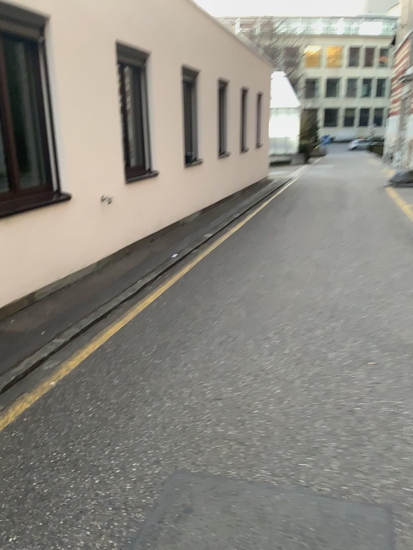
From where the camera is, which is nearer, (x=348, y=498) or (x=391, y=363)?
(x=348, y=498)

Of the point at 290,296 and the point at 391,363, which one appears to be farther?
the point at 290,296

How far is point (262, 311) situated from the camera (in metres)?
4.37

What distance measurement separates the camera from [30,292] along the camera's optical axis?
176 inches

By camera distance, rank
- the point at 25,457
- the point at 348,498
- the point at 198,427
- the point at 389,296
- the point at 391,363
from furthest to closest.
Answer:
the point at 389,296 → the point at 391,363 → the point at 198,427 → the point at 25,457 → the point at 348,498

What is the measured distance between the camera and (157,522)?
6.43 feet

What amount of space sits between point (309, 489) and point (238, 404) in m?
0.81

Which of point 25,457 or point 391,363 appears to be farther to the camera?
point 391,363

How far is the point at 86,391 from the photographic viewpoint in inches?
120

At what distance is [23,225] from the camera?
4297mm

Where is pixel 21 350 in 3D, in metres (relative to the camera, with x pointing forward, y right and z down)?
(3.61, -1.45, 0.64)

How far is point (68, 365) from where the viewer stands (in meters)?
3.41

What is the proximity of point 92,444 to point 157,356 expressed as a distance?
112cm

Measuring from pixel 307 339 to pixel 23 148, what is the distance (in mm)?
3190

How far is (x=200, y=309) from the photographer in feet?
14.7

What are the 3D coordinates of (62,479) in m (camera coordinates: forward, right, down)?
(2.23, -0.70, 1.03)

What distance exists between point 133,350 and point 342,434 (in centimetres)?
177

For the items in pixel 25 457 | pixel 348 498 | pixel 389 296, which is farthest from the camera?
pixel 389 296

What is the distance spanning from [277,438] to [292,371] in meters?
0.79

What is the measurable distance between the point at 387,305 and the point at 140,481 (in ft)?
10.1

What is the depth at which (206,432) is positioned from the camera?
8.43 ft

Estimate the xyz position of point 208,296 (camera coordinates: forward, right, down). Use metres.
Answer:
(4.82, 0.03, 0.29)

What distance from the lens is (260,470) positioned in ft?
7.35
